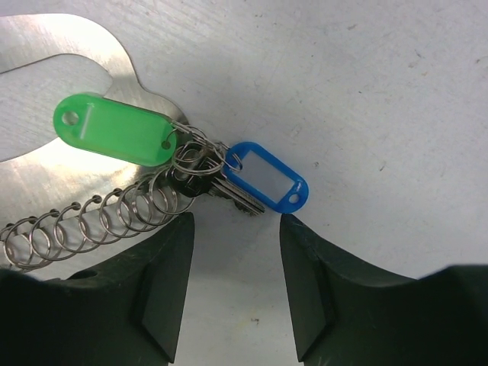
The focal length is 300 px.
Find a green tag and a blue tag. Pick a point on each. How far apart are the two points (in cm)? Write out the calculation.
Green tag: at (95, 123), depth: about 12.1 cm
Blue tag: at (287, 203), depth: about 15.4 cm
Difference in the image plane: about 9.0 cm
Depth difference = 15.4 - 12.1 = 3.3 cm
Straight-line distance = sqrt(difference in the image plane^2 + depth difference^2) = sqrt(9.0^2 + 3.3^2) = 9.6 cm
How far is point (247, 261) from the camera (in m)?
0.17
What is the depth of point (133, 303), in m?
0.07
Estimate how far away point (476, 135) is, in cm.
16.0
